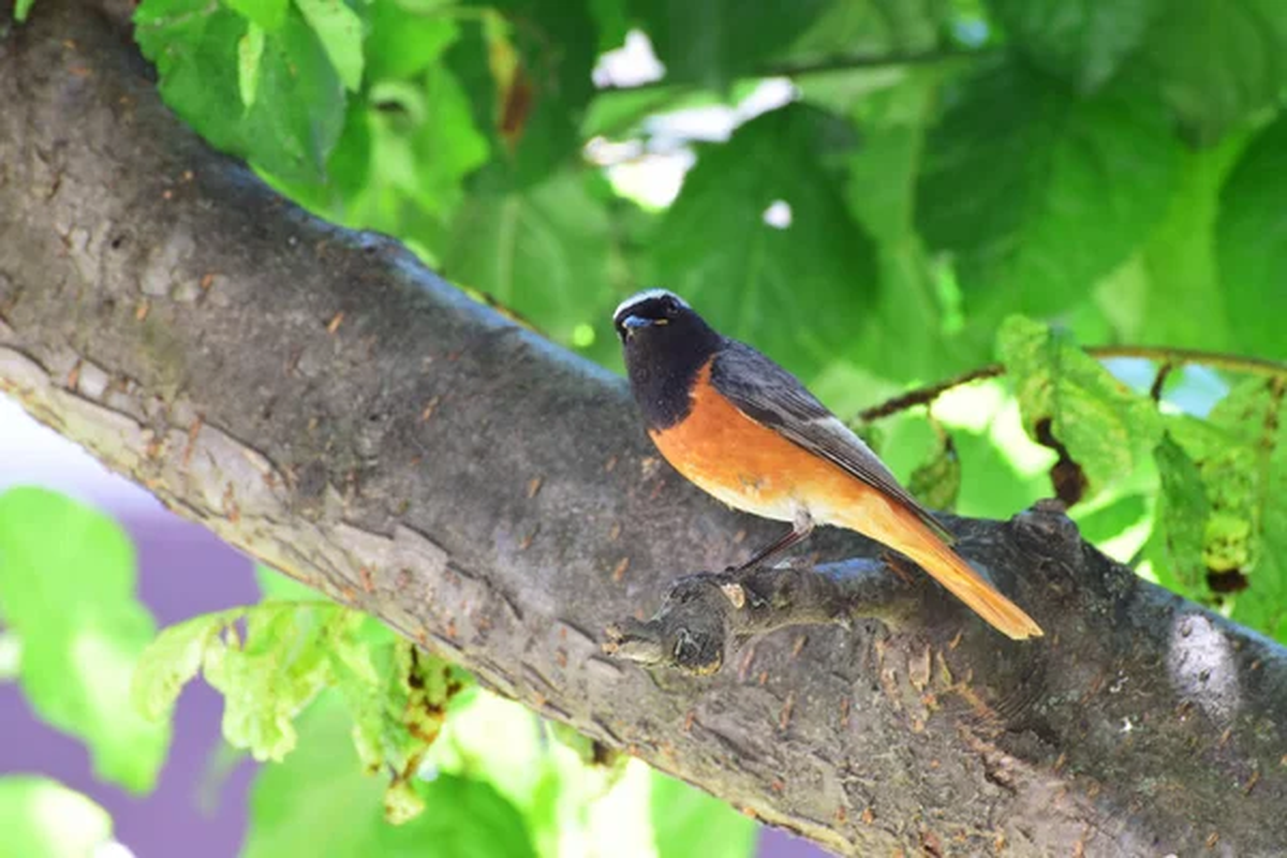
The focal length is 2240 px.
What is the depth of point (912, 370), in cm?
83.5
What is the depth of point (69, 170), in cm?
64.3
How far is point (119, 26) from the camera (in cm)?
67.7
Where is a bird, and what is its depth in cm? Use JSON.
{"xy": [777, 449], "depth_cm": 55.1}
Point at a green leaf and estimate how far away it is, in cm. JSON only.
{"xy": [768, 256], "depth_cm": 77.0}
